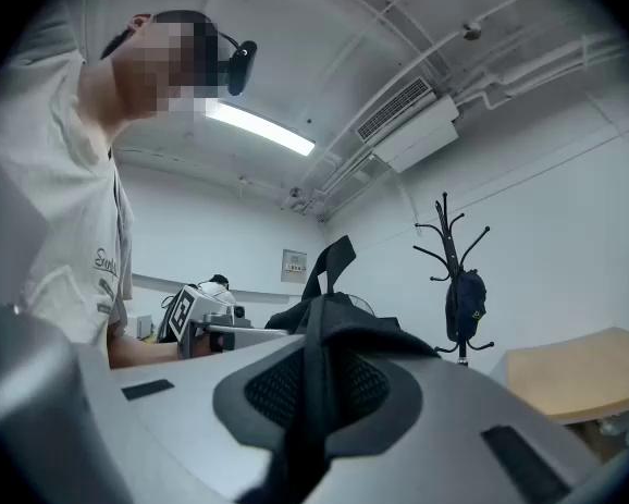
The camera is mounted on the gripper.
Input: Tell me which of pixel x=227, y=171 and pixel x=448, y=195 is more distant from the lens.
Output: Pixel x=227, y=171.
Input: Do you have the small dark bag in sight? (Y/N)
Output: Y.
